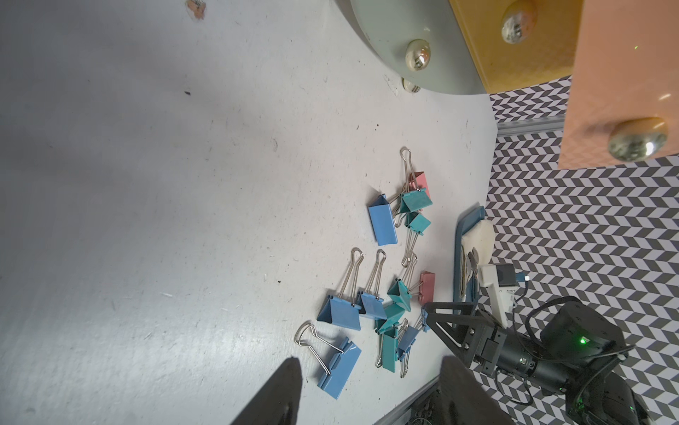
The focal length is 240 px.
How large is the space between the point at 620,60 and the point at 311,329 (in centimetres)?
25.3

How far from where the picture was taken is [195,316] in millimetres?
153

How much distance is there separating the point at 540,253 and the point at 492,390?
420 millimetres

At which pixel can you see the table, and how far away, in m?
[146,183], 0.128 m

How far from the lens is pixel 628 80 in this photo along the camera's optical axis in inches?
3.72

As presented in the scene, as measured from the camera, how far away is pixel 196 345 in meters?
0.155

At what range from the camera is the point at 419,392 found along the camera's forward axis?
48.6 cm

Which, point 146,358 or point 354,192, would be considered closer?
point 146,358

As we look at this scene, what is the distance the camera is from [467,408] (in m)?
0.063

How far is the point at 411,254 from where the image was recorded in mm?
385

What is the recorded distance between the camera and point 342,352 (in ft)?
0.851

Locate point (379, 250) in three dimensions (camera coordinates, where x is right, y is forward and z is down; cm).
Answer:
(2.8, 31.3, 2.9)

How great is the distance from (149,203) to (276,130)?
0.094m

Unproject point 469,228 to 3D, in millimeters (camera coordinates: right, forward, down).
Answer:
(294, 629, 3)

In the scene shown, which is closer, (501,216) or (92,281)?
(92,281)

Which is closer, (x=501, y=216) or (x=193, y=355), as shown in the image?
(x=193, y=355)

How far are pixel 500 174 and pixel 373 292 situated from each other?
0.729 meters

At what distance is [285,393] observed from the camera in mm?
77
